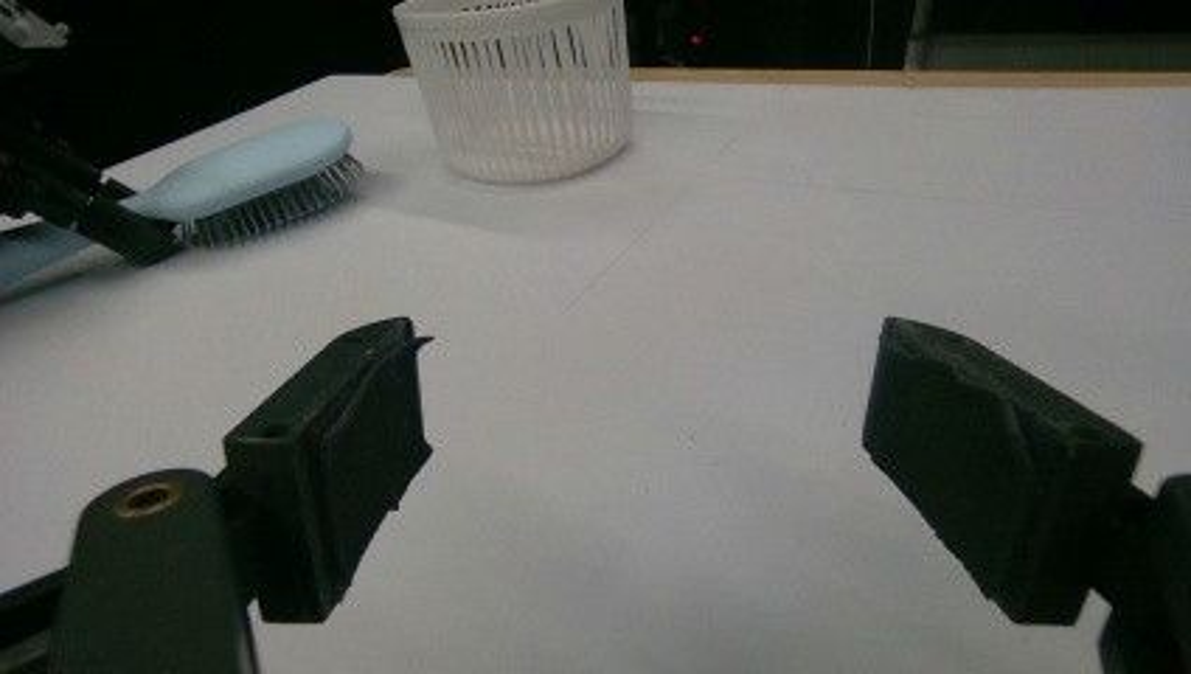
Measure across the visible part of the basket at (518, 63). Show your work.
Physical size ≈ 11.8 cm
Edges: (422, 91), (630, 91)
Size in the image = 630 - 422 = 208 px
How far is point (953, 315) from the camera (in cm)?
21.2
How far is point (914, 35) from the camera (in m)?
1.442
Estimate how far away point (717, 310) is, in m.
0.237
